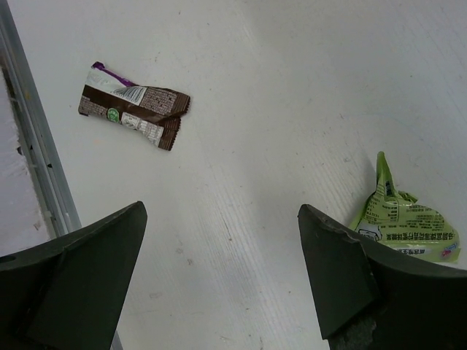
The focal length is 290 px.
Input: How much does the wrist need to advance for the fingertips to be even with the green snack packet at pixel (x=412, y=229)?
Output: It's 2.9 centimeters.
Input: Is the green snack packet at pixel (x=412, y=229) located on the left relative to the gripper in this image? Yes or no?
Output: No.
